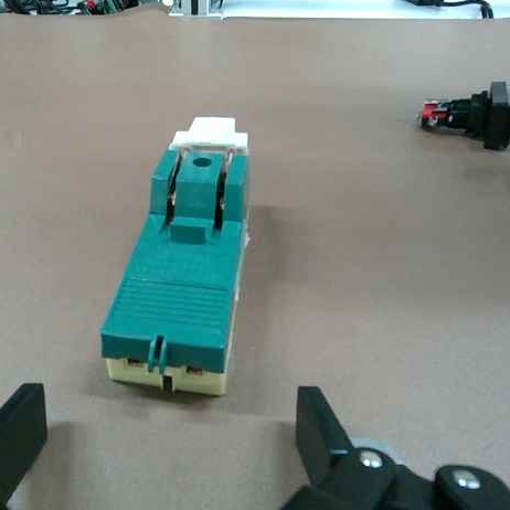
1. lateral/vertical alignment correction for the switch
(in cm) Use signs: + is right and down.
0.3, -5.1
